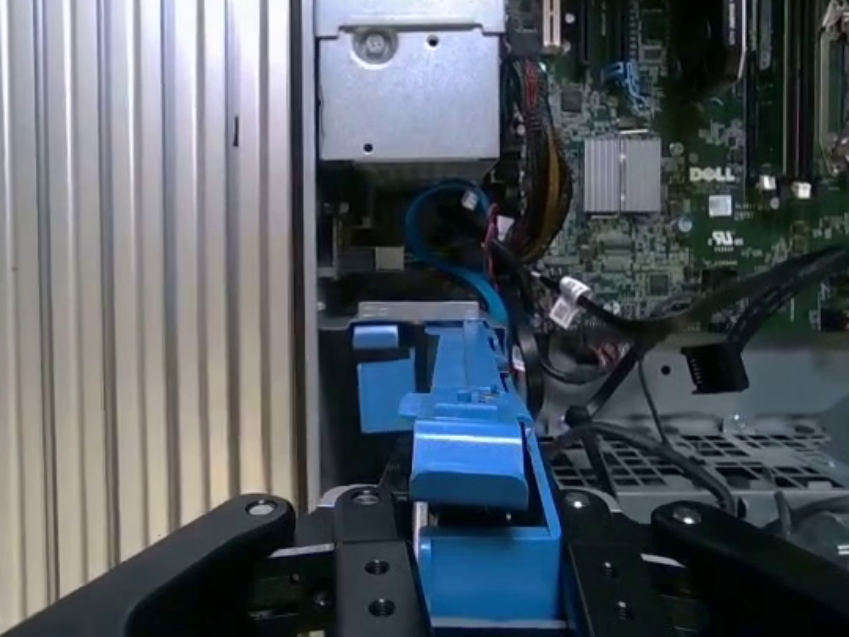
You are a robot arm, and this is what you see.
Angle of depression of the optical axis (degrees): 84°
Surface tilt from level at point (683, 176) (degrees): 1°
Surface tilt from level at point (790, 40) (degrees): 27°
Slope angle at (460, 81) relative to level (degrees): 1°
